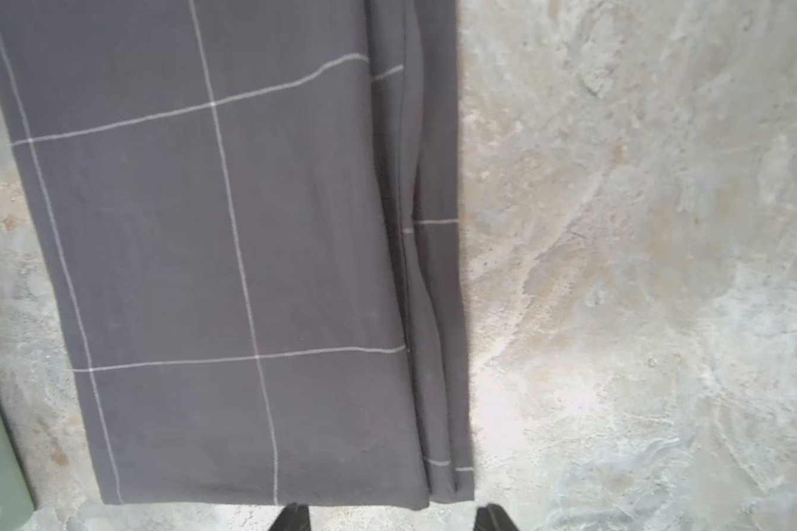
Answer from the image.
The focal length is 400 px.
Query: sideways and vertical correction to aim the gripper at the pillowcase located at <220, 227>? Use inches.
Result: 3.2 to the left / 1.2 up
Query: If the end effector travels 10 inches straight along where it's pointed, does it stop short of the pillowcase located at <220, 227>?
Result: No
